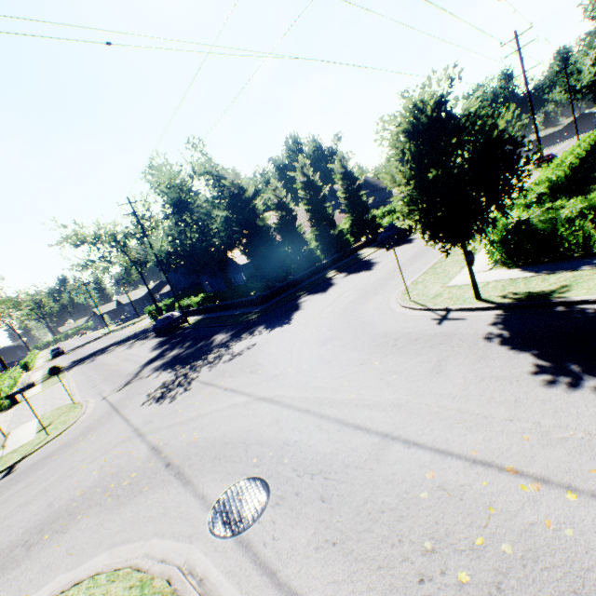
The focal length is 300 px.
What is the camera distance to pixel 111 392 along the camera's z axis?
1580cm

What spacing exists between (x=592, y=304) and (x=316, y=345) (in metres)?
7.51

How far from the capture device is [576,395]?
470 cm

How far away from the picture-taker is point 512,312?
7.88m

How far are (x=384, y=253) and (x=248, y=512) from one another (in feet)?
73.1

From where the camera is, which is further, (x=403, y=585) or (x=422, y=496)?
(x=422, y=496)

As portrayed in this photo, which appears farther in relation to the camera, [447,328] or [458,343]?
[447,328]

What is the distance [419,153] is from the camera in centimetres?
809

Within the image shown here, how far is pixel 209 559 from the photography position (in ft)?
14.5

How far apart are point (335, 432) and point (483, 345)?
13.3 ft

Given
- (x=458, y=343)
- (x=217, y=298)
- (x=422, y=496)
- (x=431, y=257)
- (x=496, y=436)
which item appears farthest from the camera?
(x=217, y=298)

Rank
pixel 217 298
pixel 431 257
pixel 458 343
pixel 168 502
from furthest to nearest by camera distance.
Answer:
pixel 217 298, pixel 431 257, pixel 458 343, pixel 168 502

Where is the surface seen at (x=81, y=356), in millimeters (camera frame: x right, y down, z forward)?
(-28449, 7648, 39156)

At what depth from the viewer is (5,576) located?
225 inches

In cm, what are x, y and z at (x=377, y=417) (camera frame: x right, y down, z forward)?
(159, 240, 597)

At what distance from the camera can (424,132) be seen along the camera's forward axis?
26.6ft

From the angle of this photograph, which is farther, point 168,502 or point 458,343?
point 458,343

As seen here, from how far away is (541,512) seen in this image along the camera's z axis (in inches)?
134

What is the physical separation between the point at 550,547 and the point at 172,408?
33.7 ft

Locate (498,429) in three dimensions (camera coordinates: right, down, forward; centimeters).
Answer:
(312, 205, 464)

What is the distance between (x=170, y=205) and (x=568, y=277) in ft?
77.3

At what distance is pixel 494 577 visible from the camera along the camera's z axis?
3021 millimetres

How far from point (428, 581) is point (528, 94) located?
106 feet
